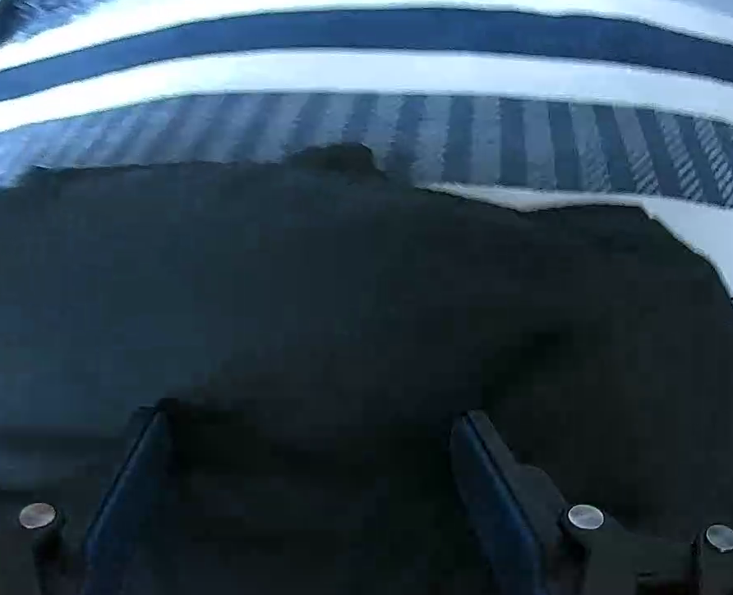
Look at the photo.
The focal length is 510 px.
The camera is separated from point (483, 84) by 343 mm.
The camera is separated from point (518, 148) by 299 mm.
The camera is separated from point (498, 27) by 395 mm.
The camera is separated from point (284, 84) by 364 mm.
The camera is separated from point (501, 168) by 290 mm.
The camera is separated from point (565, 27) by 392 mm.
